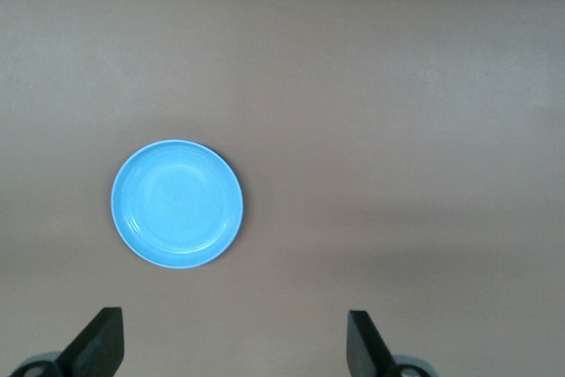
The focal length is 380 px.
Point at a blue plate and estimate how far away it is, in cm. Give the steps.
Location: (176, 201)
Edge pixels: (111, 204), (242, 204)
Span in pixels = 242 - 111 = 131 px
True span: about 19.8 cm
Depth = focal length * true span / span in pixels = 380 * 19.8 / 131 = 57.4 cm
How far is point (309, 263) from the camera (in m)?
0.610
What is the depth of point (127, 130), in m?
0.582
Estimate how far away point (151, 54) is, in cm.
56.9
